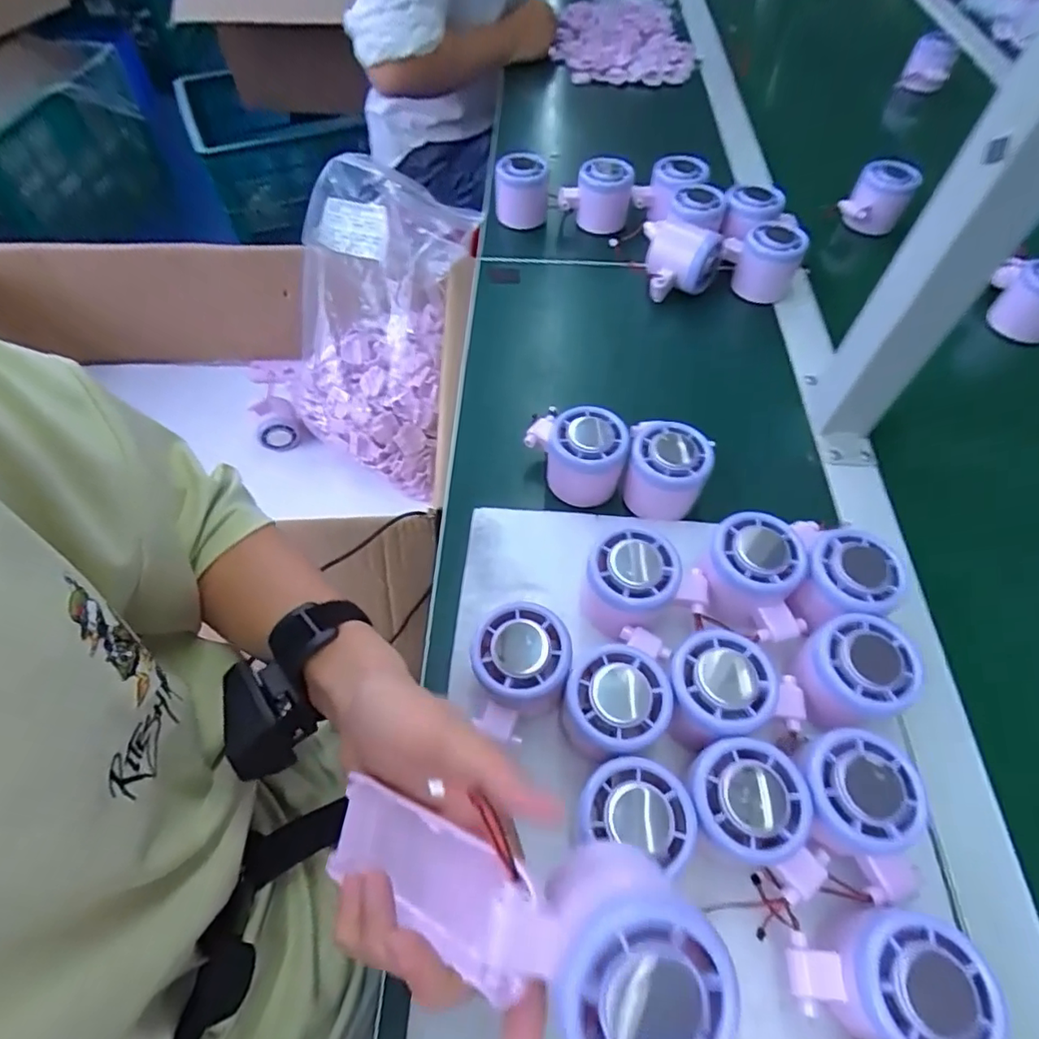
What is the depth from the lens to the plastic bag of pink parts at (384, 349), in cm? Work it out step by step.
Edge pixels: (402, 175), (353, 458)
Real size across the line of sight ≈ 36.6 cm
Size in pixels = √((402 - 353)² + (458 - 175)²) = 287 px
Focal length ≈ 580 px
Depth = focal length · real size / size in pixels = 580 · 36.6 / 287 = 74.0 cm
